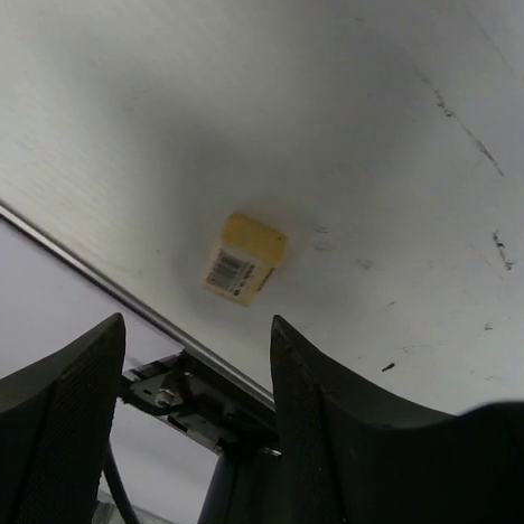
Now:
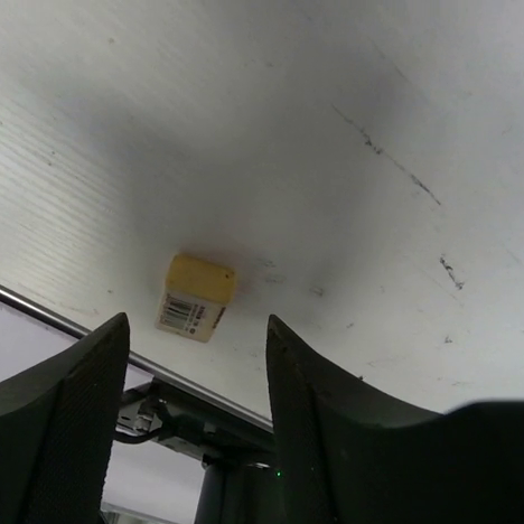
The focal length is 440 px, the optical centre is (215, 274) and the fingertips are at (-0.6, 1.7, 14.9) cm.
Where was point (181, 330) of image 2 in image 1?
[226, 291]
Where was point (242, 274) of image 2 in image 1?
[293, 239]
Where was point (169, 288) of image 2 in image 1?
[223, 243]
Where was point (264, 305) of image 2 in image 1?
[310, 274]
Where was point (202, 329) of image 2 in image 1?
[246, 291]
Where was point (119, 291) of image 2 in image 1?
[166, 251]
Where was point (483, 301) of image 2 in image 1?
out of view
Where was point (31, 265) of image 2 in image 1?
[87, 218]
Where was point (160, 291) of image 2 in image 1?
[211, 249]
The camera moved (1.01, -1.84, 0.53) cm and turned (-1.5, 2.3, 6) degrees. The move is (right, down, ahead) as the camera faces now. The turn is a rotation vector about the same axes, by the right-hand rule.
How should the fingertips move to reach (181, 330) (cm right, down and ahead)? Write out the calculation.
Same point in image 1: (226, 291)
Lens distortion: small
Without the rotation = (226, 291) rotated by (1.5, -2.3, -6) degrees = (209, 279)
Parallax in y = 279 - 330 = -51 px
Pixels from centre = 279 - 274 = 5 px
Depth = (focal length × move down - pixels from centre × move ahead) / parallax = (440 × (-1.84) - 5 × 0.53) / (-51) = (-809.6 - 2.65) / (-51) = -812.25 / (-51) = 15.9 cm
Right of the camera = (x - centre x) × depth / focal length = (181 - 215) × 15.9 / 440 = -1.2 cm
Down from the camera = (y - centre y) × depth / focal length = (330 - 274) × 15.9 / 440 = 2.0 cm
From the fingertips = (right, down, depth) - fingertips = (-1.2, 2.0, 15.9) - (-0.6, 1.7, 14.9) = (-0.6, 0.3, 1.0) cm
Between the fingers? yes
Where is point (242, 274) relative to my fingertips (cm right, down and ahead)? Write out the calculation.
Same point in image 1: (293, 239)
Lens distortion: small
Without the rotation = (293, 239) rotated by (1.5, -2.3, -6) degrees = (270, 221)
Parallax in y = 221 - 274 = -53 px
Pixels from centre = 221 - 274 = -53 px
Depth = (focal length × move down - pixels from centre × move ahead) / parallax = (440 × (-1.84) - (-53) × 0.53) / (-53) = (-809.6 - (-28.09)) / (-53) = -781.51 / (-53) = 14.7 cm
Right of the camera = (x - centre x) × depth / focal length = (242 - 215) × 14.7 / 440 = 0.9 cm
Down from the camera = (y - centre y) × depth / focal length = (274 - 274) × 14.7 / 440 = 0.0 cm
From the fingertips = (right, down, depth) - fingertips = (0.9, 0.0, 14.7) - (-0.6, 1.7, 14.9) = (1.5, -1.7, -0.2) cm
Between the fingers? maybe
